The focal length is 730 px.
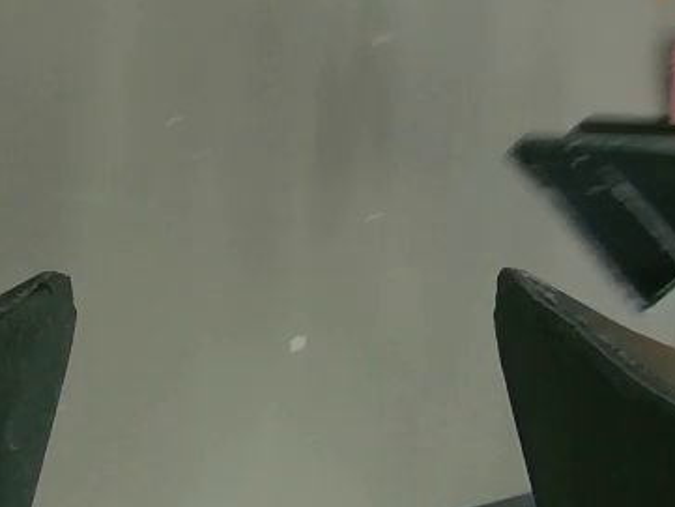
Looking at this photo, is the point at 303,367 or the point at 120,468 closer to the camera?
the point at 120,468

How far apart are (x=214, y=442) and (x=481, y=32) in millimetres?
323

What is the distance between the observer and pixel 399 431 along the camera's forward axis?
47.7 centimetres

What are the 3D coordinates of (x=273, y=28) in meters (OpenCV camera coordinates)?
(-0.034, -0.118, 0.376)

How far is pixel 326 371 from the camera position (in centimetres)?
42.7

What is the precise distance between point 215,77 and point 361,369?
0.645 feet

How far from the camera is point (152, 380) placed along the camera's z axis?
0.347 metres

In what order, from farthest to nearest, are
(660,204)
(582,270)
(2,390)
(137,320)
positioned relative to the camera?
(582,270), (137,320), (660,204), (2,390)

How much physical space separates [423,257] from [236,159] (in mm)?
162

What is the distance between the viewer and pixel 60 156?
0.303 metres

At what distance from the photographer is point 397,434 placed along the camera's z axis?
477 millimetres

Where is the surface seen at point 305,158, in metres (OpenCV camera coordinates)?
(-0.018, -0.053, 0.402)

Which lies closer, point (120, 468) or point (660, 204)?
point (660, 204)

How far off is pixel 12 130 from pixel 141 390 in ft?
0.440

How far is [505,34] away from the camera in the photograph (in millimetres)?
524

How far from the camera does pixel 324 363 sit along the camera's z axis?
42.6 centimetres

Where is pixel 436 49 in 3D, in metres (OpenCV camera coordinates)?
(0.064, -0.132, 0.471)

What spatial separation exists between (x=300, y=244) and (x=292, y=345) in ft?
0.183

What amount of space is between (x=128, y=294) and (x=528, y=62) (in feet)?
1.176

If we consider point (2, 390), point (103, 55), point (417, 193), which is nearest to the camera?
point (2, 390)

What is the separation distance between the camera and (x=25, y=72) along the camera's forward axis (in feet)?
0.944

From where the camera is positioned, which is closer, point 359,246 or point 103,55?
point 103,55

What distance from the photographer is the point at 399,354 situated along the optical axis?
471mm
